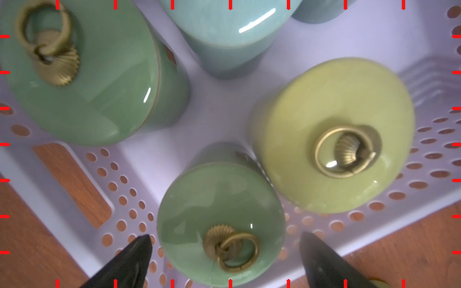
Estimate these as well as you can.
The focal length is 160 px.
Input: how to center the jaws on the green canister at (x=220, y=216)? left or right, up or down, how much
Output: 4 millimetres to the left, 15 millimetres up.
